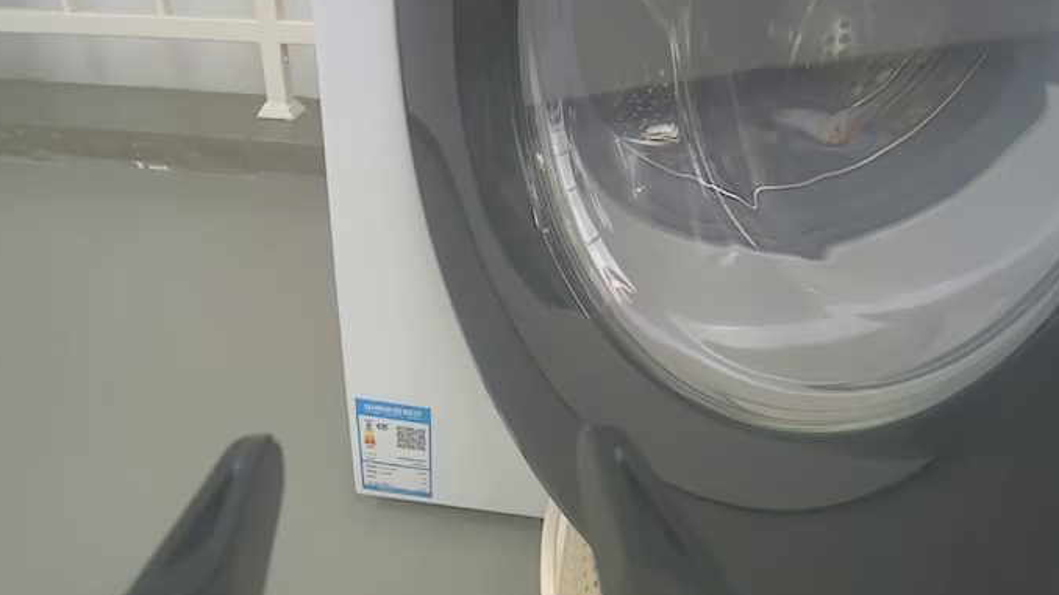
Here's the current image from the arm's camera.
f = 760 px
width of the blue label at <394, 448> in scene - 0.067 metres
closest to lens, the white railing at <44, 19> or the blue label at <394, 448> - the blue label
